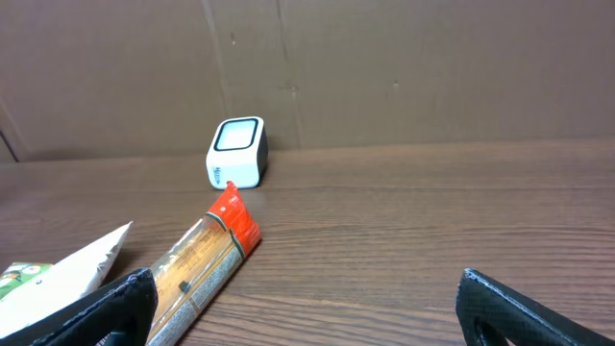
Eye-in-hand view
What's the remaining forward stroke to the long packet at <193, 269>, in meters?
0.159 m in the pointing direction.
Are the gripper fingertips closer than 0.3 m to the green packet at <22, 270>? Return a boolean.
False
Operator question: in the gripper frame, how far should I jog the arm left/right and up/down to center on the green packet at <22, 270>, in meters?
Go 0.330 m to the left and 0.183 m down.
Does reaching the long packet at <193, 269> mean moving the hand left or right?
Should be left.
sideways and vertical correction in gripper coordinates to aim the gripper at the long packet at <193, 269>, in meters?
The sideways and vertical offset from the gripper's axis to the long packet at <193, 269> is 0.107 m to the left and 0.137 m down.
